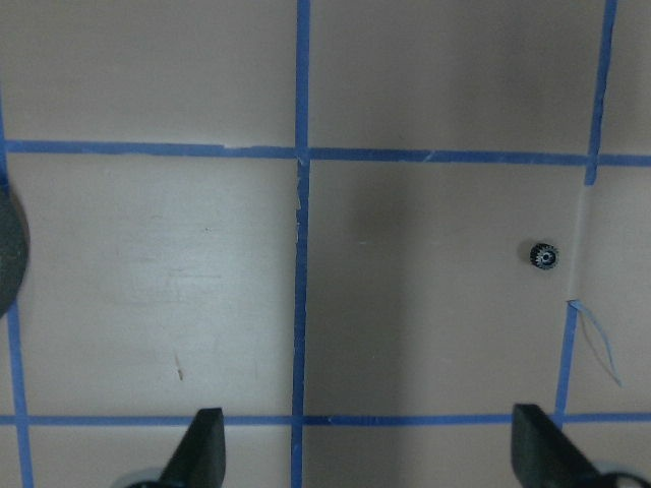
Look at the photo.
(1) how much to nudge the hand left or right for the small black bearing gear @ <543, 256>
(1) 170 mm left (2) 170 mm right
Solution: 2
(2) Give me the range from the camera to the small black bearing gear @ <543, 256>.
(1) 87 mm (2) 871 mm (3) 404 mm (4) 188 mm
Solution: 3
